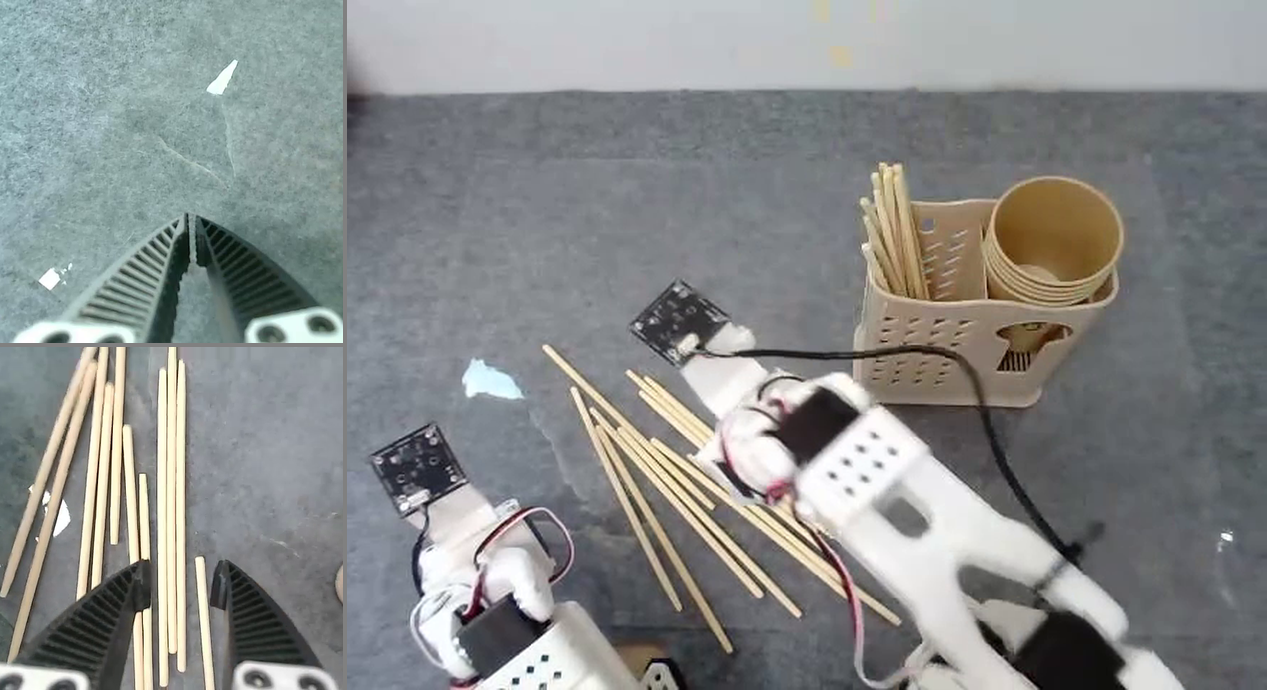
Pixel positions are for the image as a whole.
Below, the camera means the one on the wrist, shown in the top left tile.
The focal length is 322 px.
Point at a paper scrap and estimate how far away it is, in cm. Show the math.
Location: (223, 77)
Opposite edges: (211, 94), (237, 64)
Size in pixels = √((237 - 211)² + (94 - 64)²) = 40 px
Actual size ≈ 2.3 cm
Depth = focal length · actual size / size in pixels = 322 · 2.3 / 40 = 18.5 cm
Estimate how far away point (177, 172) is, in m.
0.17
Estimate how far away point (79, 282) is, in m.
0.15
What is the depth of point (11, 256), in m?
0.15
